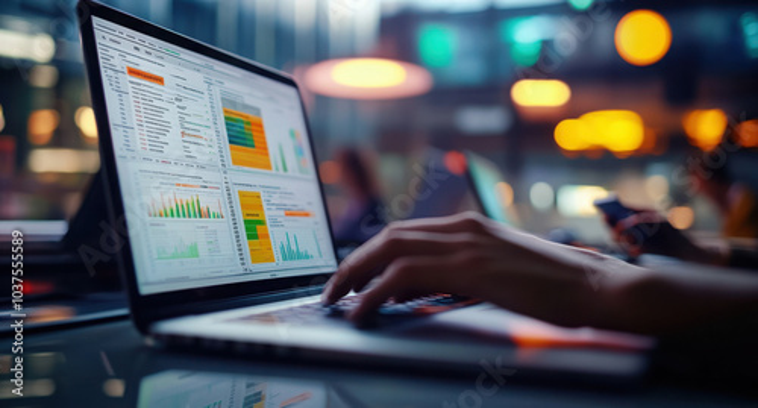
est. distance the laptop at 490,190 to the laptop hinge at 235,302: 83.7 centimeters
front-most of the laptop at 490,190, the laptop hinge at 235,302: the laptop hinge
